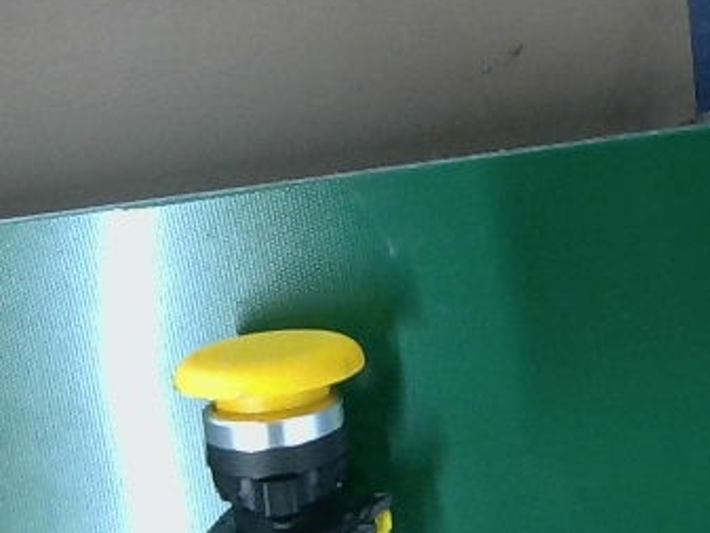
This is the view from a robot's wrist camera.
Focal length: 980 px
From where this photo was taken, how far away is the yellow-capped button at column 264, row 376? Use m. 0.204 m
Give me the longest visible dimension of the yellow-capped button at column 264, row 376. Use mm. 39 mm
